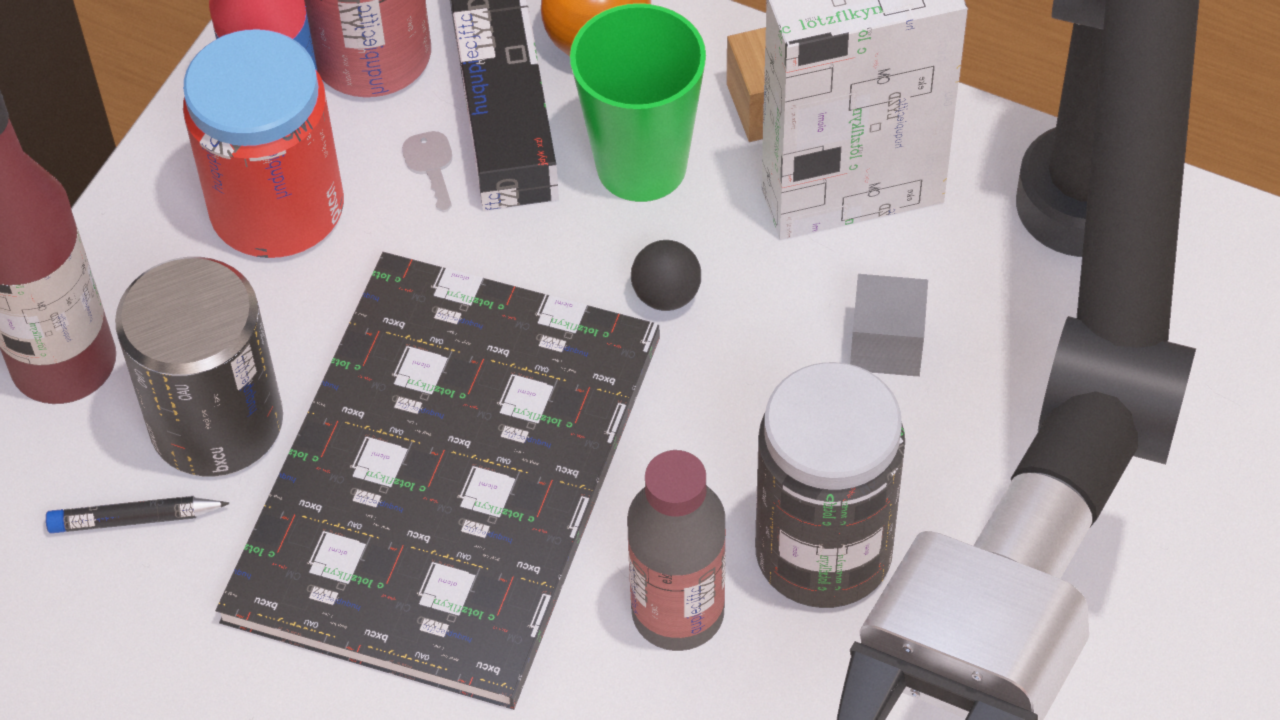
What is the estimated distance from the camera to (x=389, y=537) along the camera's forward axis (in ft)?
4.79

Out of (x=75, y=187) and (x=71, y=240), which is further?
(x=75, y=187)

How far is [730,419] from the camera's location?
151.5 cm

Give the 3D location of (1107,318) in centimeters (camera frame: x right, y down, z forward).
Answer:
(22.1, -2.0, 130.5)

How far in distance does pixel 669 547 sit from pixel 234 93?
1.183 ft

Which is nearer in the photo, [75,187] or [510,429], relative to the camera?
[510,429]

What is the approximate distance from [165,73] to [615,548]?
4.588 feet

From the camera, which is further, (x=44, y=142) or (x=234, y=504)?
(x=44, y=142)

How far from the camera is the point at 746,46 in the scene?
1.60 metres

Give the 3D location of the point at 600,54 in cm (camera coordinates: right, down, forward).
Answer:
(-2.2, -17.3, 156.2)

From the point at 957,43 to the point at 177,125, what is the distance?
0.47 m

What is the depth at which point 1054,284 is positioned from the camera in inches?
61.39

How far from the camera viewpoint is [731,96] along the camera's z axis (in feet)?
5.37

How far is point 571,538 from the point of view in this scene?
1.46 m

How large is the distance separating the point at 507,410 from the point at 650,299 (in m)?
0.10

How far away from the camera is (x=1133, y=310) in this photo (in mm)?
1303

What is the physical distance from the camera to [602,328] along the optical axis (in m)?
1.53
